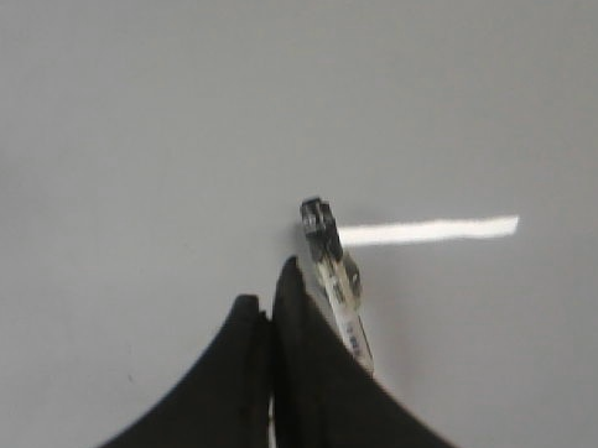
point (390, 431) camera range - 7.5 centimetres
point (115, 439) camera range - 7.0 centimetres
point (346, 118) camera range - 41.3 centimetres
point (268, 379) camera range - 10.7 centimetres
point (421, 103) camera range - 41.5 centimetres
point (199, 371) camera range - 9.1 centimetres
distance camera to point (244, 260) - 40.6 centimetres
